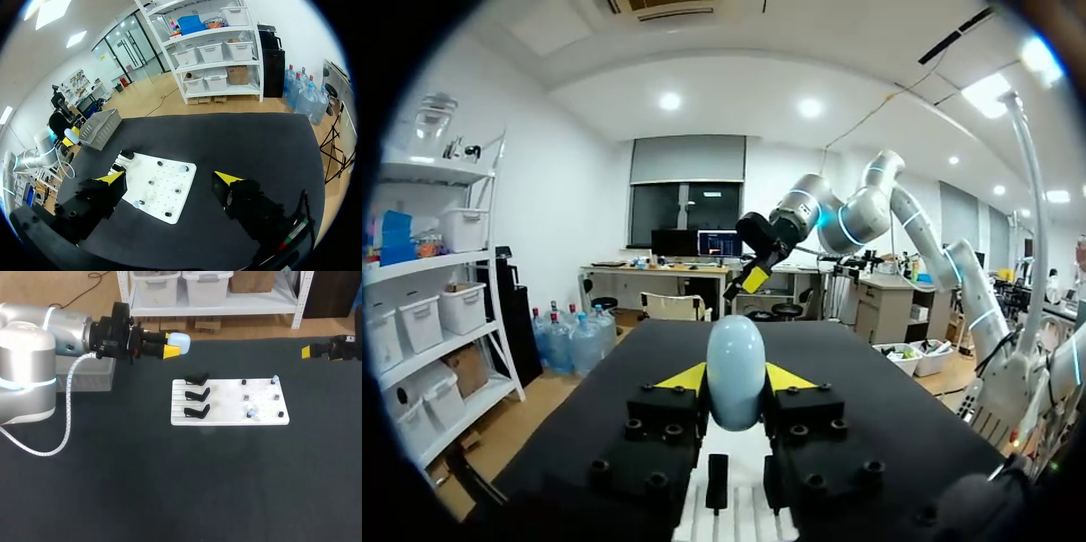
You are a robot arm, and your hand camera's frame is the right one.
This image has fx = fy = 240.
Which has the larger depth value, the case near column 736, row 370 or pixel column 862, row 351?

pixel column 862, row 351

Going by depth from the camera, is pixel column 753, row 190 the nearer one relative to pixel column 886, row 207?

no

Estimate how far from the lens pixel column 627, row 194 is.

114.7 inches

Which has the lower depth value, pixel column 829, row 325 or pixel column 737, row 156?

pixel column 829, row 325

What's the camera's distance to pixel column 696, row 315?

62.6 inches

